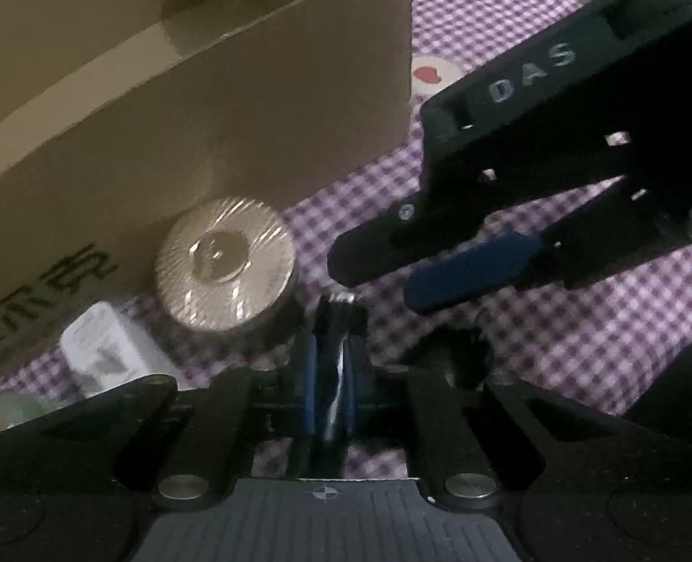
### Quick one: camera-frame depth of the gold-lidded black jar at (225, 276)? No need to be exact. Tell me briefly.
Close to 176 millimeters.

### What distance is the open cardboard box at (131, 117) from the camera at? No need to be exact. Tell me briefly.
About 135 millimeters from the camera.

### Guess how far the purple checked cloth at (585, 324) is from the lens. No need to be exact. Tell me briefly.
Looks like 196 millimeters.

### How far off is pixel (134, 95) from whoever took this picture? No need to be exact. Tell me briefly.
Roughly 129 millimeters.

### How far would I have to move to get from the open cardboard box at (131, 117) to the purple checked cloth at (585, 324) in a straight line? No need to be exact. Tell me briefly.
Around 196 millimeters.

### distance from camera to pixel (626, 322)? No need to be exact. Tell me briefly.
It's roughly 193 millimeters from the lens.

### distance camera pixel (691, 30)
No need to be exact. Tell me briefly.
The camera is 67 millimeters from pixel (691, 30).

